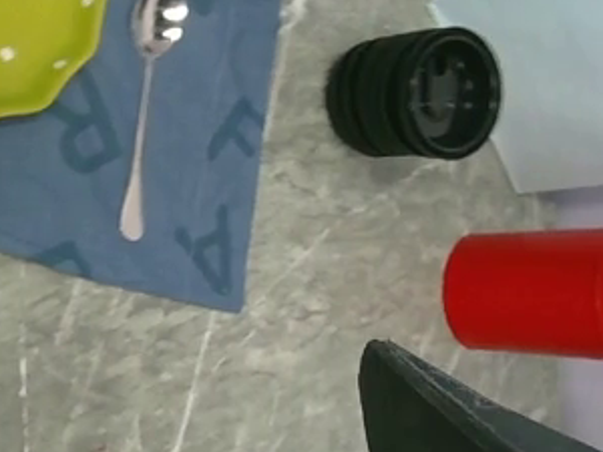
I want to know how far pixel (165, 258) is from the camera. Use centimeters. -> about 49.8cm
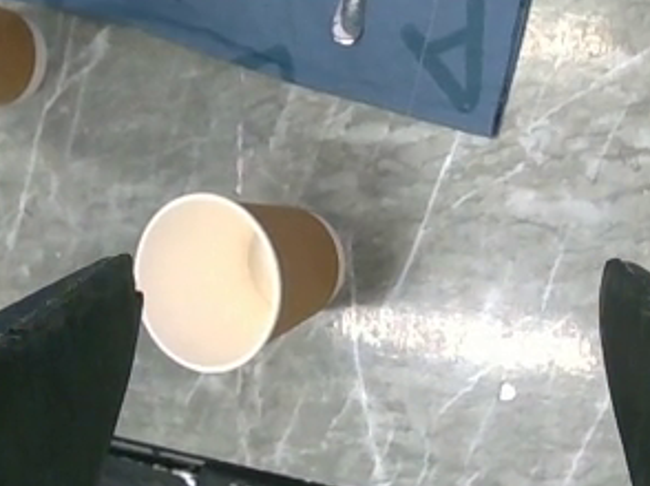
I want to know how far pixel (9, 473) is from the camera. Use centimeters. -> about 11.0cm
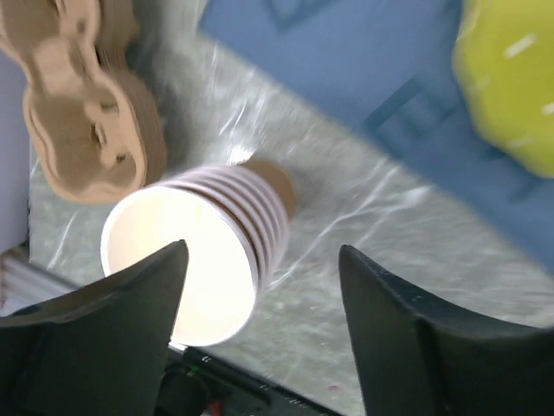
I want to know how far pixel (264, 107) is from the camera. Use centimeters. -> about 29.1cm
